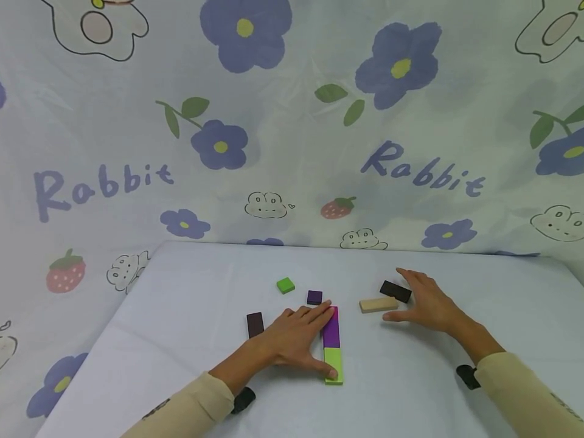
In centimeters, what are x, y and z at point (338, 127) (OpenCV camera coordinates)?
(7.7, -16.7, 46.6)

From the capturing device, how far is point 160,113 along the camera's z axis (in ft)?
1.619

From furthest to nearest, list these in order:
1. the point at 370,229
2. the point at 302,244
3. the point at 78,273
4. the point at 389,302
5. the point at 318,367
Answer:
the point at 302,244
the point at 370,229
the point at 389,302
the point at 78,273
the point at 318,367

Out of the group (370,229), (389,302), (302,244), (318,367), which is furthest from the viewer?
(302,244)

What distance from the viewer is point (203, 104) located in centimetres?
46.1

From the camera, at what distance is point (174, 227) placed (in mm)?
708

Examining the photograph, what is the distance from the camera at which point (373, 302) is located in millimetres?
581

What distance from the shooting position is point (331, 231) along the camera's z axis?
26.60 inches

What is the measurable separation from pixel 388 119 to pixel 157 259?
2.047ft

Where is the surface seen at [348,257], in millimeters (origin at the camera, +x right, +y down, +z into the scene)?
(145, 110, 719)

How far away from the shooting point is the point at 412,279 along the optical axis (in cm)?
54.8

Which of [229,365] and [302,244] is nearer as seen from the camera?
[229,365]

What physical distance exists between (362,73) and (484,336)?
0.478m

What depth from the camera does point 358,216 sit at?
631mm

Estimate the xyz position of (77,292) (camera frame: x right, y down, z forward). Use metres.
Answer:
(-0.405, 0.155, 0.551)

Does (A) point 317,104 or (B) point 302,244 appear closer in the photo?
(A) point 317,104

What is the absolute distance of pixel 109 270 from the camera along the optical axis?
58.6 cm

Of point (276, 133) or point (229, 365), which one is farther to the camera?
point (276, 133)

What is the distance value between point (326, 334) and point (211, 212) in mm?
382

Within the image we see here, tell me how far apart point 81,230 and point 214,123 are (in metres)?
0.306

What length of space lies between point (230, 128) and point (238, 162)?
7.1 cm

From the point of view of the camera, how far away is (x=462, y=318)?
45.9 cm

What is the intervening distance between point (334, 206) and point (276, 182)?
13.8cm
